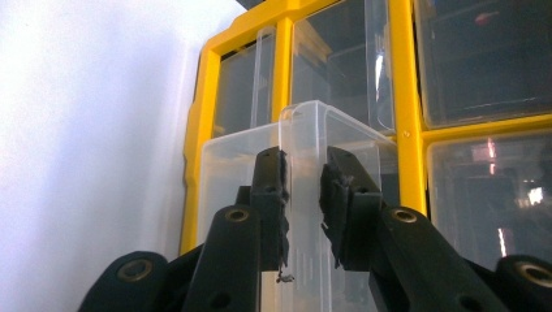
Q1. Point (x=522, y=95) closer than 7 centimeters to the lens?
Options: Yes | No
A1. No

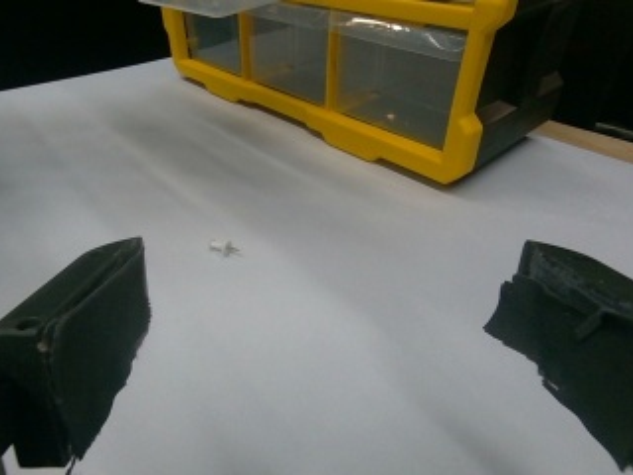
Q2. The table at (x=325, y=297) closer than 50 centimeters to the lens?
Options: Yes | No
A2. Yes

